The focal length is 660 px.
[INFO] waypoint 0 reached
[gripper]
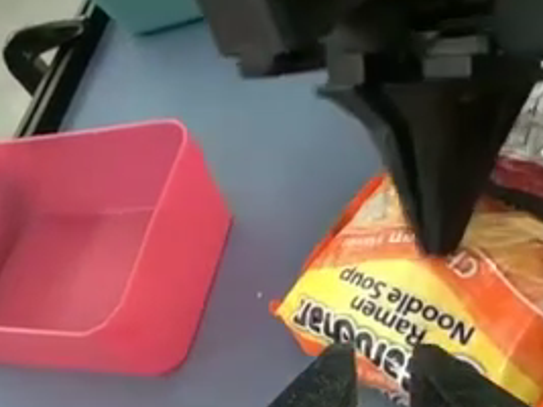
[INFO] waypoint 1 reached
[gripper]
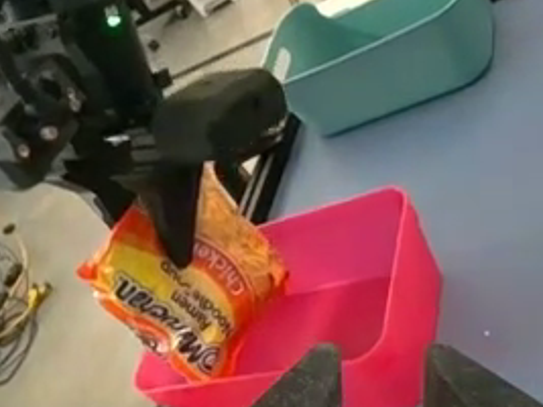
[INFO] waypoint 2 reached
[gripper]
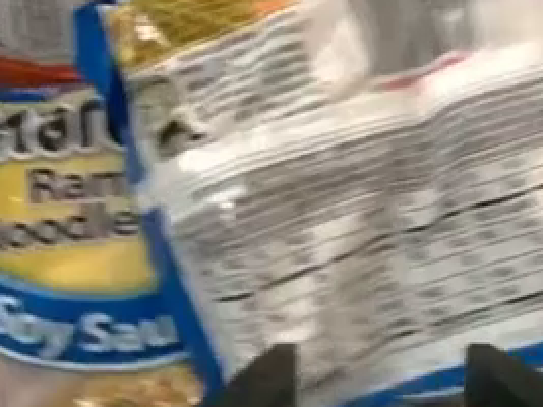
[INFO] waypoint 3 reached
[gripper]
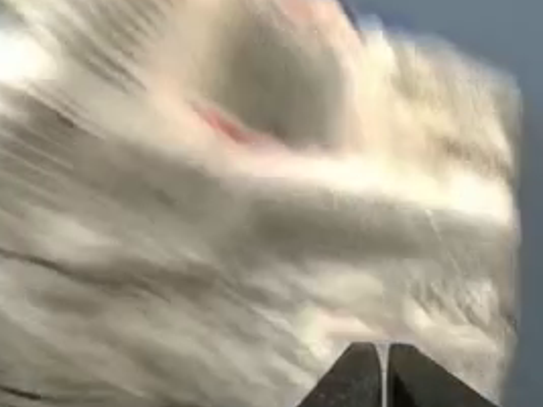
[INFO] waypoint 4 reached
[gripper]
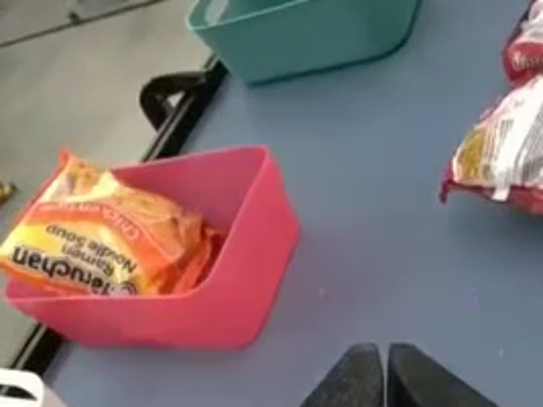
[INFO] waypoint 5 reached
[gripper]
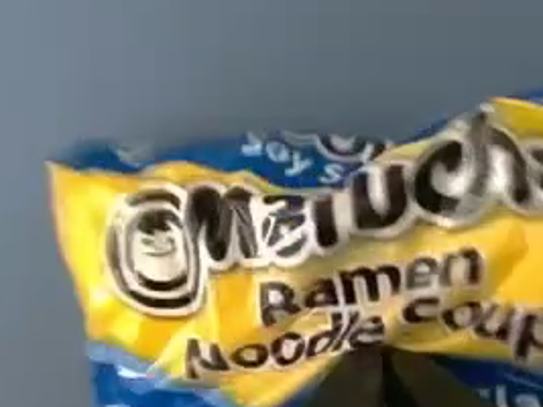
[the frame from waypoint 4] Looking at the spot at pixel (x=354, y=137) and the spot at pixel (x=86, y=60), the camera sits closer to the spot at pixel (x=354, y=137).
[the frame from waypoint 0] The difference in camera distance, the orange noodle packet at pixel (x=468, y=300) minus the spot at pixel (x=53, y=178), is -7 inches.
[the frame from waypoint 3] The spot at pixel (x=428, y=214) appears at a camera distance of 5 inches.
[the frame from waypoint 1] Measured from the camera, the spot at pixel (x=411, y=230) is 15 inches away.
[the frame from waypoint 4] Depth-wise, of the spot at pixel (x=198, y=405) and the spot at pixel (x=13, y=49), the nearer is the spot at pixel (x=198, y=405).
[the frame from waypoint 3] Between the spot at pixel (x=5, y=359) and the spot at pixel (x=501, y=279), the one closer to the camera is the spot at pixel (x=5, y=359).
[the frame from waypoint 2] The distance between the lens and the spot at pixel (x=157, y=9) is 5 inches.
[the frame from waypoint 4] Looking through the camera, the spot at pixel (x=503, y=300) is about 13 inches away.
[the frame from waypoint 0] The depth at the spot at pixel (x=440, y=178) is 9 inches.
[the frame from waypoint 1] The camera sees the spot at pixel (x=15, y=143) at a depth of 11 inches.
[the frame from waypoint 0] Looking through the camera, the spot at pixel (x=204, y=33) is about 20 inches away.
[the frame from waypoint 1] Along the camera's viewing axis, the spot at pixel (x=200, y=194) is 16 inches out.
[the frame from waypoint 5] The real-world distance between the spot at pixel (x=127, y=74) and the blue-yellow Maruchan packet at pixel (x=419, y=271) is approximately 3 inches.
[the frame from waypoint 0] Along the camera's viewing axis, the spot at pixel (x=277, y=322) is 13 inches out.
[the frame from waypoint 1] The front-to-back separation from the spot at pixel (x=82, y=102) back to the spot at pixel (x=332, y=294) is 6 inches.
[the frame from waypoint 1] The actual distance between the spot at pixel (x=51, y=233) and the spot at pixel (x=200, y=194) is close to 116 inches.
